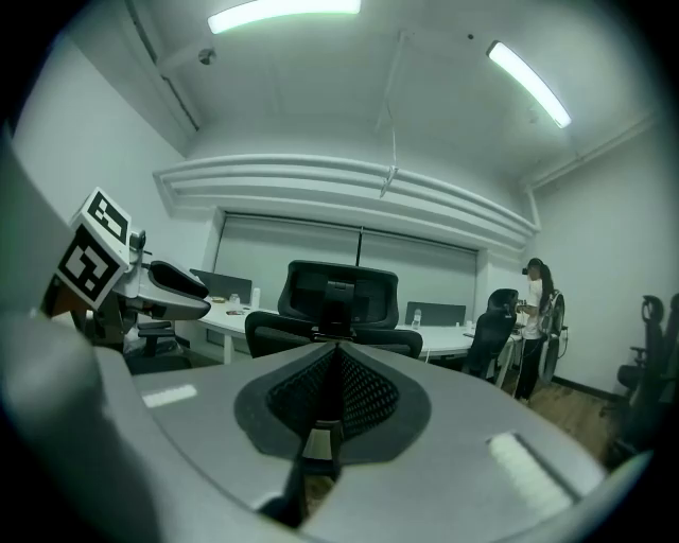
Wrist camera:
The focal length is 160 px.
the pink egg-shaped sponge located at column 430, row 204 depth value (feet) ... Not visible.
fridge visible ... Nope.
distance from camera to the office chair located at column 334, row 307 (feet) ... 1
